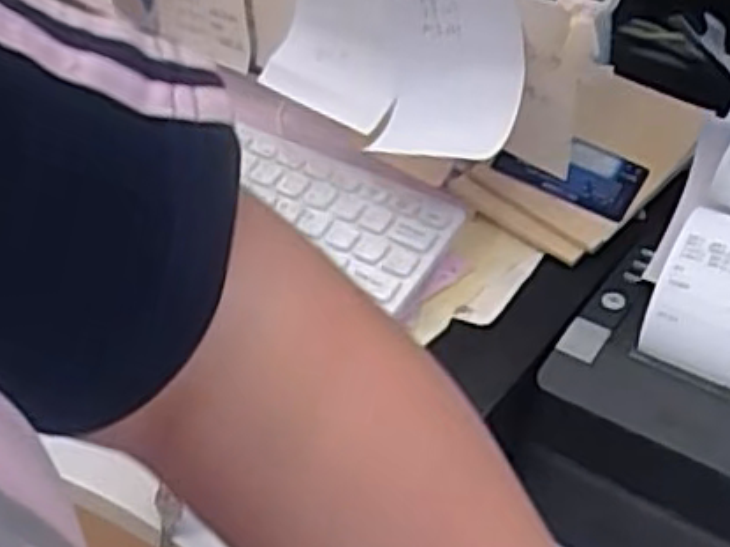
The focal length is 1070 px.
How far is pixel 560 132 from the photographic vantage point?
1.854 feet

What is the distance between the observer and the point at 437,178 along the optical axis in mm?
599

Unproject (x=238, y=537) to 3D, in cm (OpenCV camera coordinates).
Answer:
(-3.4, 7.2, 29.3)

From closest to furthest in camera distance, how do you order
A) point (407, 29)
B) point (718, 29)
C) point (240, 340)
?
point (240, 340) → point (407, 29) → point (718, 29)

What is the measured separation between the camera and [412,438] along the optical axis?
0.27 metres

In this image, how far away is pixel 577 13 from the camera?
1.644 ft

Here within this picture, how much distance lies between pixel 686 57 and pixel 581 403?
0.35 m

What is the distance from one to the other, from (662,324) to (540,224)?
103 mm

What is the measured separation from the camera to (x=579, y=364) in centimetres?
54.7

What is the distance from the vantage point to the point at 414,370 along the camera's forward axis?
280 mm

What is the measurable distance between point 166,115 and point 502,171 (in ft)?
1.31

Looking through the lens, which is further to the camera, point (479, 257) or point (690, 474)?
point (479, 257)

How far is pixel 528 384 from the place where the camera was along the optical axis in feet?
1.84

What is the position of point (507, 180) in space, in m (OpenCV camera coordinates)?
(0.084, -0.055, 0.628)

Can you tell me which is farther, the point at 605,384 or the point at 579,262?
the point at 579,262

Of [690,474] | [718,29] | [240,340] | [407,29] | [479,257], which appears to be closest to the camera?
[240,340]

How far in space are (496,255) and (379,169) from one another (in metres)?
0.09

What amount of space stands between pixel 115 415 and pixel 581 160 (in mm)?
435

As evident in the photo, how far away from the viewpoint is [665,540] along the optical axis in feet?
1.74

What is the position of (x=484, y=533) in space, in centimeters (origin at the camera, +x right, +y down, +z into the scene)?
(3.2, 7.0, 28.2)

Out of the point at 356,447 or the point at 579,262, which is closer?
the point at 356,447

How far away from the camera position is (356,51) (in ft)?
1.94

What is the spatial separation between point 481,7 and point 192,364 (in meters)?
0.32
